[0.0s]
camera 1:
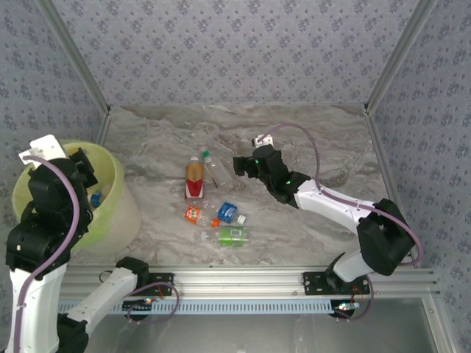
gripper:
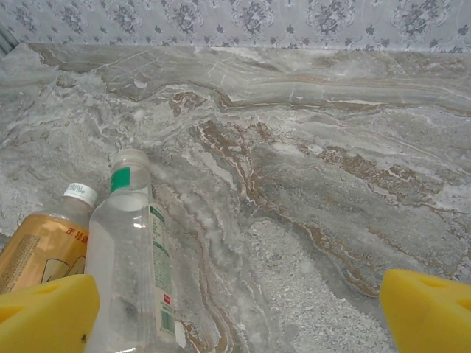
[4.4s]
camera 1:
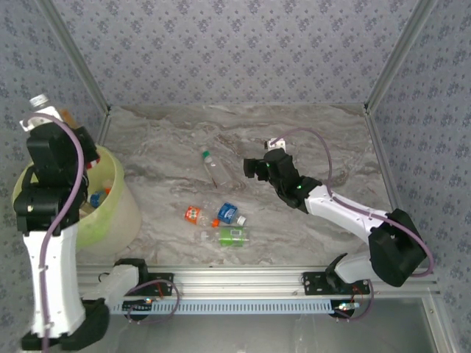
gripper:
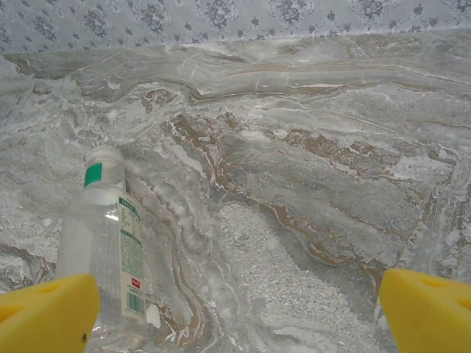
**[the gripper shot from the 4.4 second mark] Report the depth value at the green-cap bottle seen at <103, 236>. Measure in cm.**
Around 24.1 centimetres.

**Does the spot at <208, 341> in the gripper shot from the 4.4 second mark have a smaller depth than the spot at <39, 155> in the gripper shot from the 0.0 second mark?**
Yes.

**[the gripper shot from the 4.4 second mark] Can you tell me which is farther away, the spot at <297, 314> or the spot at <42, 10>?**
The spot at <42, 10>.

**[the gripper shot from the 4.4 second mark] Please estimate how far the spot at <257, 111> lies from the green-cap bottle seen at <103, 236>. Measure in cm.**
Around 22.9 centimetres.

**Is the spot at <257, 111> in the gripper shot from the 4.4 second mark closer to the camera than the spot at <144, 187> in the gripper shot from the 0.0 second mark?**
No.

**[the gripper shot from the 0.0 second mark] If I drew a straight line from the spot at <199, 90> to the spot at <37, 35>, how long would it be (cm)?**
Around 42.6 centimetres.

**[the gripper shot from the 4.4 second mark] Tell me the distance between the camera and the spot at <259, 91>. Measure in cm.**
Around 38.7 centimetres.

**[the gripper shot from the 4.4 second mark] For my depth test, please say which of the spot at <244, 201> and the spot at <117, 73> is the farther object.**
The spot at <117, 73>.

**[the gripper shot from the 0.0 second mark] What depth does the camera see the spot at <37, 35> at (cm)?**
Around 58.6 centimetres.

